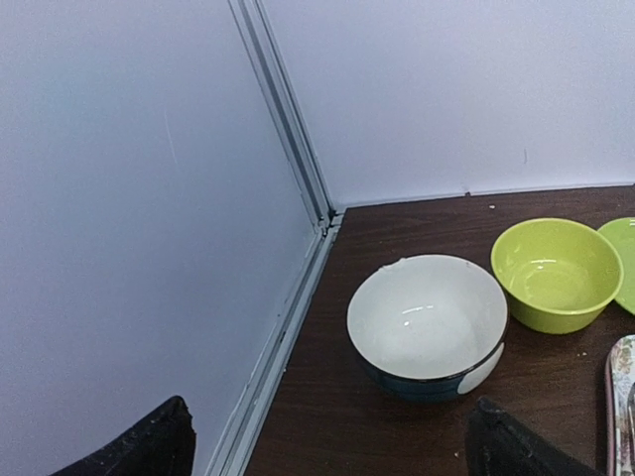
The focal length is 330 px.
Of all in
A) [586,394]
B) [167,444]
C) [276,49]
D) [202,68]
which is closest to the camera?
[167,444]

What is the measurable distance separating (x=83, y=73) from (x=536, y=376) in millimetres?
403

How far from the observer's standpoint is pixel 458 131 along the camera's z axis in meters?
0.405

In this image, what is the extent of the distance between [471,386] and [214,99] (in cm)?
35.4

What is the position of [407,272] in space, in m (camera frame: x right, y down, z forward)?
(0.063, 0.019, 0.255)

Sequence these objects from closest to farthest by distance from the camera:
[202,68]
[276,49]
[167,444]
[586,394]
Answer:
[167,444] < [586,394] < [202,68] < [276,49]

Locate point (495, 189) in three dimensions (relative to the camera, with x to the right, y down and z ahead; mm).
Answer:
(244, -83, 436)

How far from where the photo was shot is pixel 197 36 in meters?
0.296

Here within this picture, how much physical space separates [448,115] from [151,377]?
43.8 centimetres

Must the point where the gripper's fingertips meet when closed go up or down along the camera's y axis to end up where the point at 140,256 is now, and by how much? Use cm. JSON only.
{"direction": "up", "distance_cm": 4.6}

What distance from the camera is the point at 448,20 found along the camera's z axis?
32.2 centimetres

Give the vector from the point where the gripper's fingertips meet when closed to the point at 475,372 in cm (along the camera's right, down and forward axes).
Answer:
(8.5, 1.9, 7.8)

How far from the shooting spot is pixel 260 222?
0.384 meters

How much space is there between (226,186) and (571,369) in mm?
357

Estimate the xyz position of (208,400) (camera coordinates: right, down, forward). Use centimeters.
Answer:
(-10.4, 13.5, 26.2)

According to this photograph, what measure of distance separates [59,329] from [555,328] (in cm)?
33.7

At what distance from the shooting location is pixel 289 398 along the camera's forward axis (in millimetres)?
258

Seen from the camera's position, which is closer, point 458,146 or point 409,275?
point 409,275

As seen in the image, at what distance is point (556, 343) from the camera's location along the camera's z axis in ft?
0.710

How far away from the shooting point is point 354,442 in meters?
0.212

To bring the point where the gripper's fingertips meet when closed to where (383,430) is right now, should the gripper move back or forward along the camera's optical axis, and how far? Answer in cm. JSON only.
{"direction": "forward", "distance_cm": 12.0}

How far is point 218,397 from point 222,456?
2.34 inches

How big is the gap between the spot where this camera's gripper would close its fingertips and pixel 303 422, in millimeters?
167

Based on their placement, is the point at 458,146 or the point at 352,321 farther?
the point at 458,146

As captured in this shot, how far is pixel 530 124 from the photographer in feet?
1.195

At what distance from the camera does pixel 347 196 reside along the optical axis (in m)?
0.518

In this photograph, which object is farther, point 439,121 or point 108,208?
point 439,121
